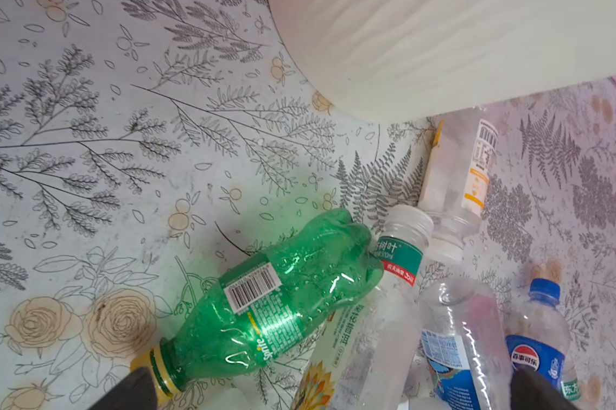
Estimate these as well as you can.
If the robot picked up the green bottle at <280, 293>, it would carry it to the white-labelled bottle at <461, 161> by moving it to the right in the frame.
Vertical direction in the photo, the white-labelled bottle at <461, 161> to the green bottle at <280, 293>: down.
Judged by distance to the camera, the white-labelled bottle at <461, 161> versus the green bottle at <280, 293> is farther.
